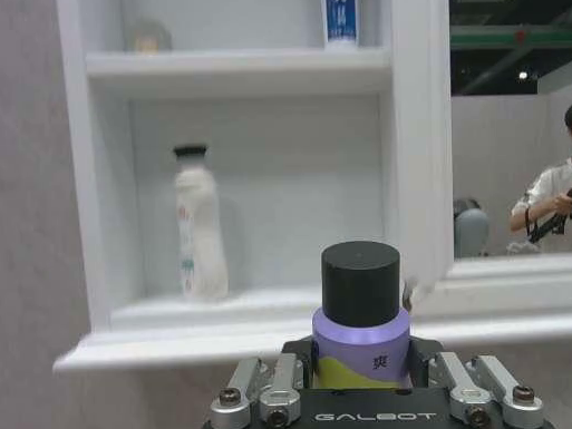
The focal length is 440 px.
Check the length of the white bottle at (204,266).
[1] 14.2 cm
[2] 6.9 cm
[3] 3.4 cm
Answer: [1]
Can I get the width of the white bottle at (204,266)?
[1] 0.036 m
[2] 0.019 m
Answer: [1]
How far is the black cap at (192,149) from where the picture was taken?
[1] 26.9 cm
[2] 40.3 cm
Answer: [2]
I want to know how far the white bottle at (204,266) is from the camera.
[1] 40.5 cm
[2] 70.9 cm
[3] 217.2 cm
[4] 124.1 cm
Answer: [1]
